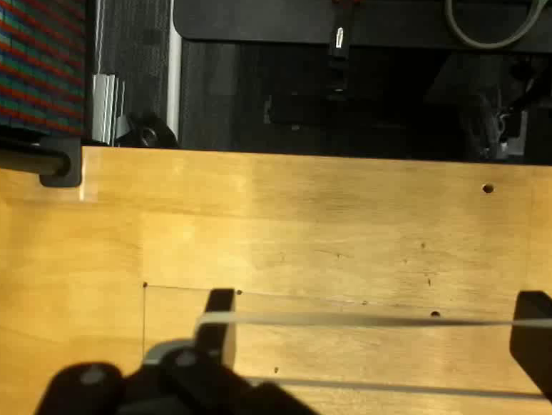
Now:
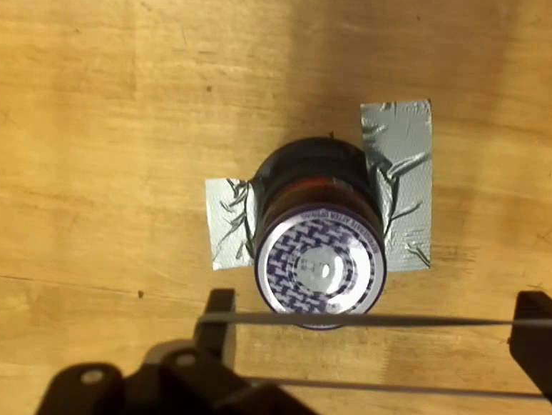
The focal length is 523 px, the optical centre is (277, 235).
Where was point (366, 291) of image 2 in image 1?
out of view
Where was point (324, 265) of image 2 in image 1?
out of view
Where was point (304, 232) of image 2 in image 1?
out of view
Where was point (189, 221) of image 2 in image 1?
out of view
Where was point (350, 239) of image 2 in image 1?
out of view
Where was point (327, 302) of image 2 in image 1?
out of view
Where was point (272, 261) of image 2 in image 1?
out of view
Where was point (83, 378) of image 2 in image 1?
on the gripper
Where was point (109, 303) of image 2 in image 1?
out of view
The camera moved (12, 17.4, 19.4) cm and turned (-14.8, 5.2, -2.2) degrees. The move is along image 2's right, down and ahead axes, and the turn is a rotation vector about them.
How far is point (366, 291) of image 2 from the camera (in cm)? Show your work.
Match in image 1: out of view, so can't triangulate
Depth by eye ≈ 26.1 cm
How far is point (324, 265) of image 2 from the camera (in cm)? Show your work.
Match in image 1: out of view, so can't triangulate
Depth by eye ≈ 25.8 cm
